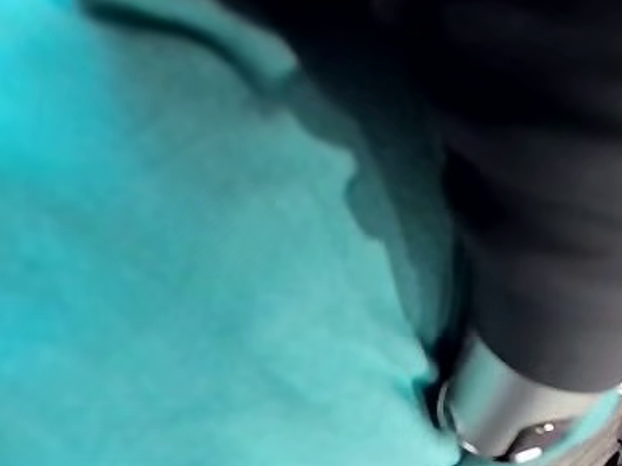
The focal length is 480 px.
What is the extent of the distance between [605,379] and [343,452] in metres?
0.043

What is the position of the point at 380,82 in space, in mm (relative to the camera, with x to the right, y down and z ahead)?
(11, -24, 79)

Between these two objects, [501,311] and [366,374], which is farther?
[366,374]

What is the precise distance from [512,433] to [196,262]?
0.062 metres

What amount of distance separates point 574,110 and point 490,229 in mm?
17

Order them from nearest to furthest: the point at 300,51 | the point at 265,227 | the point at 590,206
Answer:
the point at 590,206 < the point at 300,51 < the point at 265,227

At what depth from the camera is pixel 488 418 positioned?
72mm

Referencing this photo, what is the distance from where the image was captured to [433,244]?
0.075 meters

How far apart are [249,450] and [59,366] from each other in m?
0.027

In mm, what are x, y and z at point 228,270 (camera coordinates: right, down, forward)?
(-15, 7, 94)

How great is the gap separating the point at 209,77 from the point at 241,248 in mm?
34

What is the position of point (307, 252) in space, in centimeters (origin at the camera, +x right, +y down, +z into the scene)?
(0.0, 0.4, 9.5)

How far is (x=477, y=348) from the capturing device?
0.070 m

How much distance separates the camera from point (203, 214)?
0.092 m

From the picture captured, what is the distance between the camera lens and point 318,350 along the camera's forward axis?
8.9 cm

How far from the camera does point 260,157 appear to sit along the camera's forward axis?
93 mm

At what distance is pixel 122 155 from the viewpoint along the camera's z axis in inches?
2.61

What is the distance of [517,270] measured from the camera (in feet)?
0.191

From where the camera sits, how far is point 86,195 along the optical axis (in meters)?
0.068

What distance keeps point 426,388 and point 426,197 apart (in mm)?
32

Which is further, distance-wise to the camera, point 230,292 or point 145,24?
point 230,292

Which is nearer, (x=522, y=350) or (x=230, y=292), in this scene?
(x=522, y=350)

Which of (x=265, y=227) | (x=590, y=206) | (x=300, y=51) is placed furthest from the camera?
(x=265, y=227)
